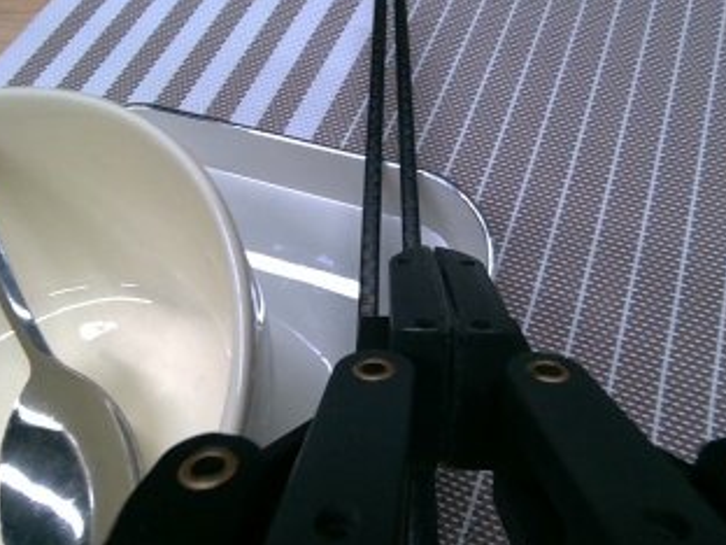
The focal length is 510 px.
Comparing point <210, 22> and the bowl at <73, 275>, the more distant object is point <210, 22>.
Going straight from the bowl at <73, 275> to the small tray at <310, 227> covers 7 centimeters.
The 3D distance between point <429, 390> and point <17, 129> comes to 10 centimeters.
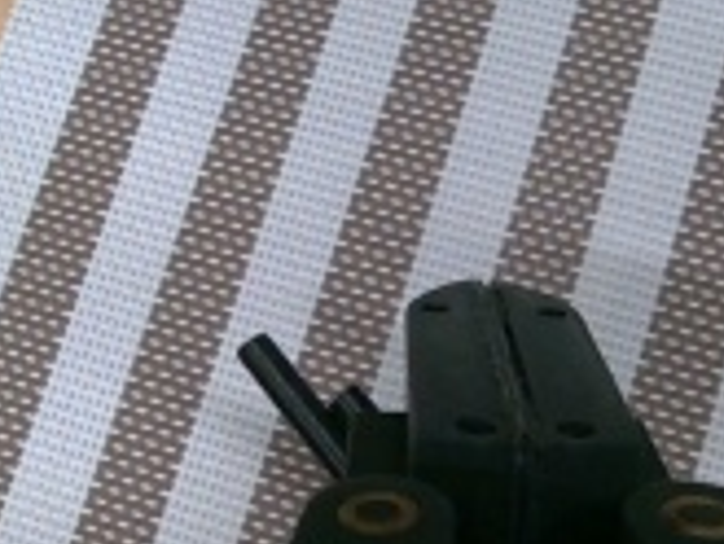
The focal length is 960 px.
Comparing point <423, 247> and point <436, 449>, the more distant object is point <423, 247>.
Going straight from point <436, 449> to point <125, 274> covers 8 centimeters.
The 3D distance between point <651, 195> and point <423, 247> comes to 3 centimeters.
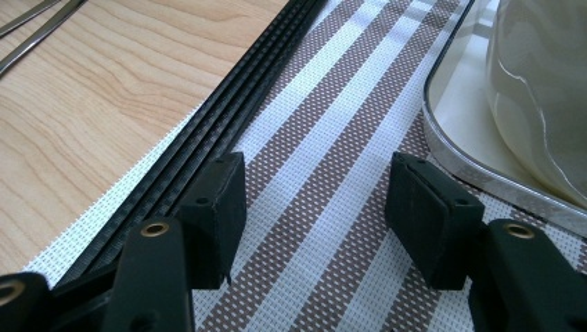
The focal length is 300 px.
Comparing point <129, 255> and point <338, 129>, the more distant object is point <338, 129>.
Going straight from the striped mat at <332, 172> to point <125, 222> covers 8 centimeters.
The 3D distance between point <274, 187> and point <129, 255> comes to 6 centimeters.
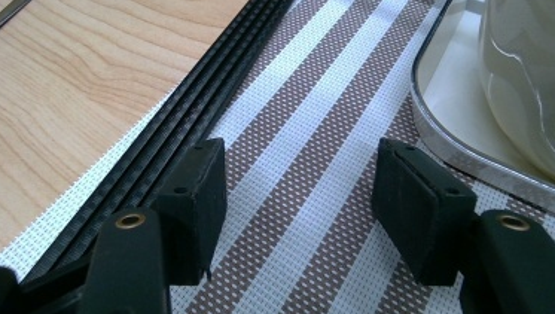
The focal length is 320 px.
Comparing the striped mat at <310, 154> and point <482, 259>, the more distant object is the striped mat at <310, 154>.
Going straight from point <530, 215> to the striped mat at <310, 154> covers 7 centimeters.
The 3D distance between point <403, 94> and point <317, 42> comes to 5 centimeters.
